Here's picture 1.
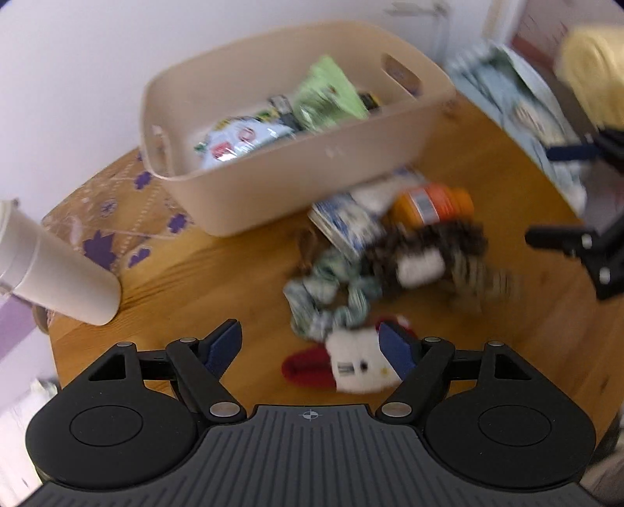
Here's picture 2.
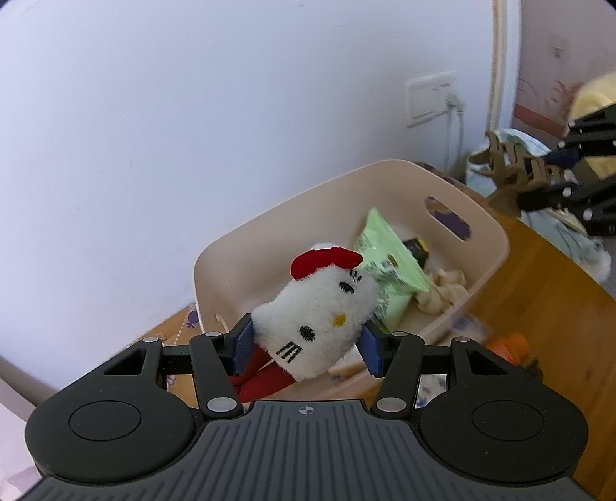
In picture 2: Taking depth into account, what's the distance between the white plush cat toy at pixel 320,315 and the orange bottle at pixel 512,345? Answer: approx. 23.8 cm
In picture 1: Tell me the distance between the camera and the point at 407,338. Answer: approx. 10.7 cm
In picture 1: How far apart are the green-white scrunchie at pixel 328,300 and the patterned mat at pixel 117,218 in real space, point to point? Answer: approx. 26.7 cm
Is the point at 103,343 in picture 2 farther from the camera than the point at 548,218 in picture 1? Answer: yep
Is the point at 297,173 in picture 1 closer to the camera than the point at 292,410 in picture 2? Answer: nope
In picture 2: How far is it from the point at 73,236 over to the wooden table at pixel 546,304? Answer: approx. 60.3 cm
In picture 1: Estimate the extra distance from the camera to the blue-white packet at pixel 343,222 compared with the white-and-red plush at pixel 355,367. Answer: approx. 3.4 cm
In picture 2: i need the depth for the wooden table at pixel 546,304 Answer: approx. 27.4 cm
